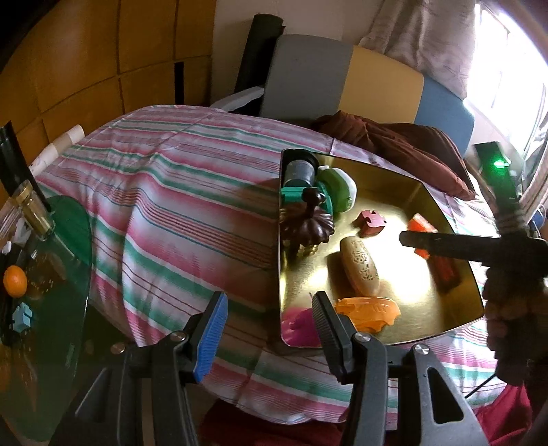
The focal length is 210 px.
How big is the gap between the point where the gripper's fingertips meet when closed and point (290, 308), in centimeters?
8.2

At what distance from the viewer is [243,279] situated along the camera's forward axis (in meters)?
0.217

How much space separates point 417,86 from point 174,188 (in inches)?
43.66

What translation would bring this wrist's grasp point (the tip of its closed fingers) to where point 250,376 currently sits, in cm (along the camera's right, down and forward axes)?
(-1.7, 8.7, 2.8)

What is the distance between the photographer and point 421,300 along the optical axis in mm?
220

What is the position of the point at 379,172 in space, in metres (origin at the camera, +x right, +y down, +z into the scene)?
(0.191, -0.116, 0.319)

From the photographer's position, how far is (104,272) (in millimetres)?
194

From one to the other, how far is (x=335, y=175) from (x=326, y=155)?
64mm

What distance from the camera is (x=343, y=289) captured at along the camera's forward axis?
22.2cm

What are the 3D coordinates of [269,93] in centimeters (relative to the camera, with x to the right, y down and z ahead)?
(-0.1, -73.4, 87.5)

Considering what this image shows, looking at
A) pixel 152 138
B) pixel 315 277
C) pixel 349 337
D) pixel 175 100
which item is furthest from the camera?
pixel 175 100

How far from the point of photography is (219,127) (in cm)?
45.3

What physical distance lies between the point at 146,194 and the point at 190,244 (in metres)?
0.119

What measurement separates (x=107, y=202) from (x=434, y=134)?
91.3 cm

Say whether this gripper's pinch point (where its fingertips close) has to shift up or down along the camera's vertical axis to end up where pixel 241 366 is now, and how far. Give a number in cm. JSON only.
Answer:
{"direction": "down", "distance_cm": 7.9}

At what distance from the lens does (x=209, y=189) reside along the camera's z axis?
304 mm

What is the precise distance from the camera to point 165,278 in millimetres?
204

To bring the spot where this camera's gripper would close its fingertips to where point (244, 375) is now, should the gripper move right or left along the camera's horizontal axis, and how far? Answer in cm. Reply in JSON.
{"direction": "left", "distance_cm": 2.2}

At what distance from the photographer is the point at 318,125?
570mm

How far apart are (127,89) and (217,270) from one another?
967mm

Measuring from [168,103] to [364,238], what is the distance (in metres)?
1.180

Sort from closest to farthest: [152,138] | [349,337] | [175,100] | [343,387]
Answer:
[349,337], [343,387], [152,138], [175,100]

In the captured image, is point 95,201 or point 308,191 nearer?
point 308,191

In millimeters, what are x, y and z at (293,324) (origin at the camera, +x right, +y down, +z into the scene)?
(19, 67, 157)

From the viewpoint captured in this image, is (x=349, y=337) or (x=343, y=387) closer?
(x=349, y=337)

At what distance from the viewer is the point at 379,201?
0.332 metres

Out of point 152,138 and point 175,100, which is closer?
point 152,138
